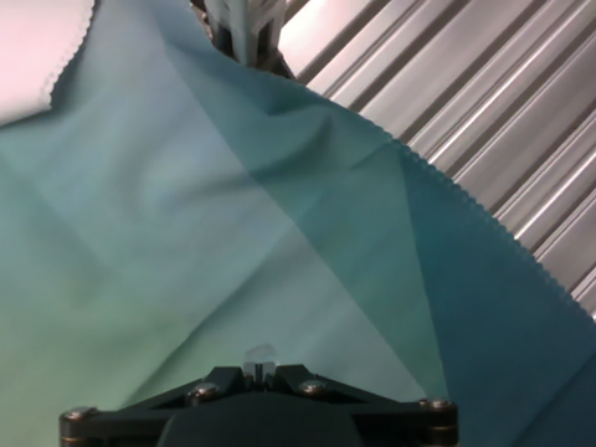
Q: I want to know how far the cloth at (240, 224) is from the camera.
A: Approx. 38.3 centimetres.
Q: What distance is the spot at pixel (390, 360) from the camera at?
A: Approx. 39.3 centimetres.
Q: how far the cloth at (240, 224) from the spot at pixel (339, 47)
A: Approx. 14.2 centimetres.
